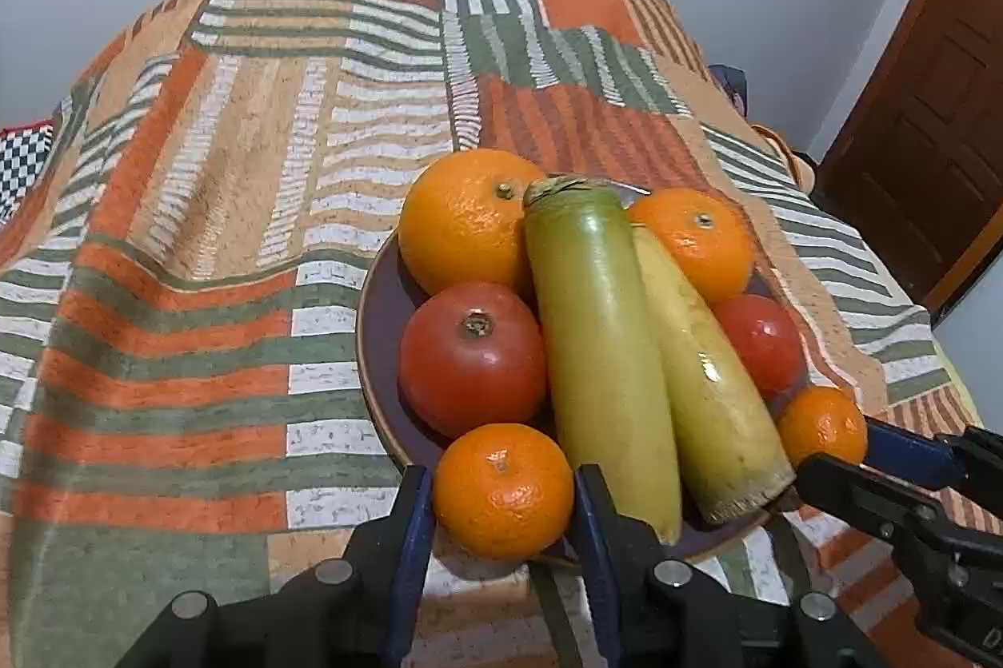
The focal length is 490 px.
Please work out how wide the small mandarin is. (in centimetres)
About 3.2 centimetres across.
What depth does the camera see the dark round plate at? (in centimetres)
It's 17.5 centimetres away.
